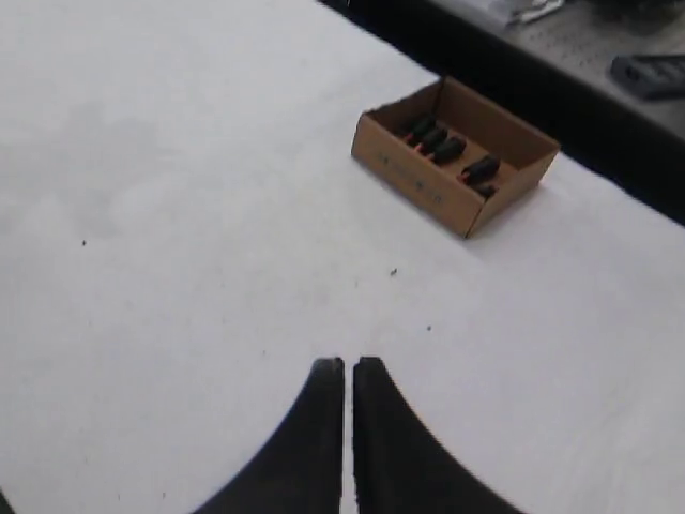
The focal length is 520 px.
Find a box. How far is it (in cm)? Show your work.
Pixel: (412, 177)
Edges: (383, 105), (521, 197)
Size in pixels = √((521 - 383)² + (197 - 105)²) = 166 px
Real size ≈ 16.6 cm
Distance from the camera = focal length · real size / size in pixels = 520 · 16.6 / 166 = 52.0 cm
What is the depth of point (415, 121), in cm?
57.1
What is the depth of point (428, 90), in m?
0.56
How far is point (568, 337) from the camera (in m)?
0.42
